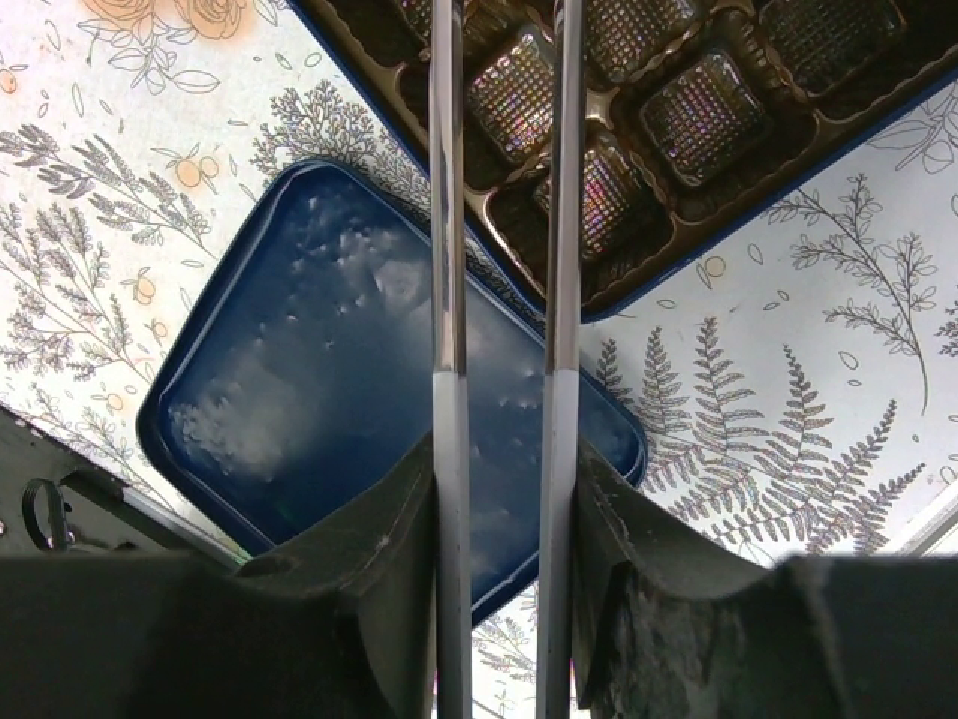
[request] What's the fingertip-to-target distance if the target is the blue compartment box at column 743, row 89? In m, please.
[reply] 0.141
